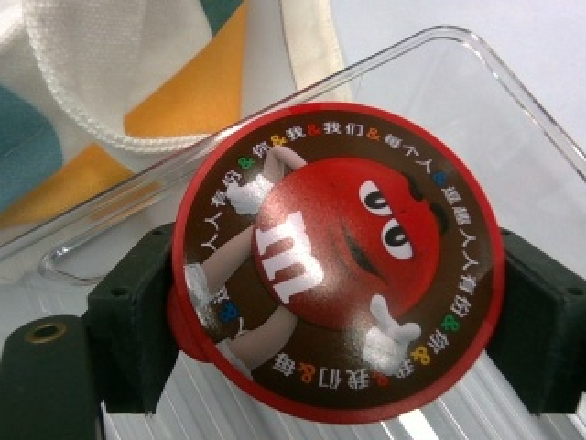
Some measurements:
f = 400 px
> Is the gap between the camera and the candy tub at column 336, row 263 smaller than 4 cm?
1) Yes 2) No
2
